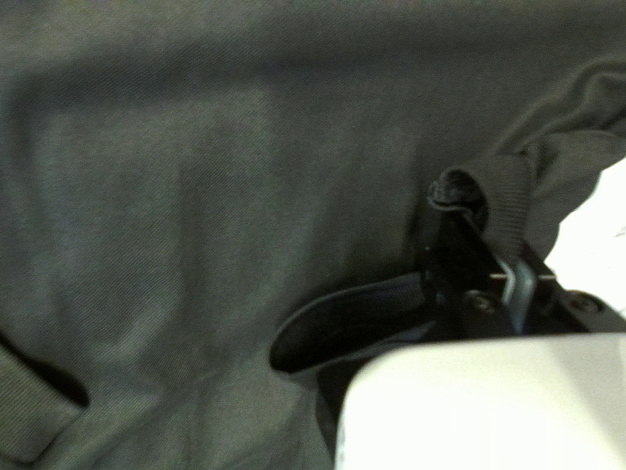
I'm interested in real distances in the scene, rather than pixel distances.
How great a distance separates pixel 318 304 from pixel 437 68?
0.109 metres

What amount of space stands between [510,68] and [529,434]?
180mm

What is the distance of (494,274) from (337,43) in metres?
0.094

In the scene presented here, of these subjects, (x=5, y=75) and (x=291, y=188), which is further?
(x=291, y=188)

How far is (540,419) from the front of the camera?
0.066 meters

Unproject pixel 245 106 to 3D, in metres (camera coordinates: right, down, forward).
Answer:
(-0.023, -0.044, 0.158)

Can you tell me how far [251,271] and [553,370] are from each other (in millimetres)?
136

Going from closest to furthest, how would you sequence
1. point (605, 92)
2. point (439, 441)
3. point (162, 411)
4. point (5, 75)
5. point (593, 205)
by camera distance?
1. point (439, 441)
2. point (5, 75)
3. point (162, 411)
4. point (605, 92)
5. point (593, 205)

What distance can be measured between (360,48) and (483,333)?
10.9cm

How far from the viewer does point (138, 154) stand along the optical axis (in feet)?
0.489

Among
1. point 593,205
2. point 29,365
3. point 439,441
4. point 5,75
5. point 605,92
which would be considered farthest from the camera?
point 593,205

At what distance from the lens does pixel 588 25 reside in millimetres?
209

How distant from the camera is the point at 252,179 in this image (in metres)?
0.173

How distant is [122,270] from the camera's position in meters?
0.166

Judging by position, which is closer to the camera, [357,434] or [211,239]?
[357,434]

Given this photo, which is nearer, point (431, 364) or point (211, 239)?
point (431, 364)

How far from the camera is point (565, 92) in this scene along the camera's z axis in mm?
219

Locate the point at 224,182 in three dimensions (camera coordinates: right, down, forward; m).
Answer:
(-0.033, -0.019, 0.168)

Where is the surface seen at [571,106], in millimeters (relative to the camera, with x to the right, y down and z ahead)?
(121, -60, 222)

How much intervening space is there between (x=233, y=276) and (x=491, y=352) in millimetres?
129

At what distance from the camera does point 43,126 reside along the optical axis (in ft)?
0.438

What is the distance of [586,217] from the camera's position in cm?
28.6

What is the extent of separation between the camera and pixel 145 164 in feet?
0.497
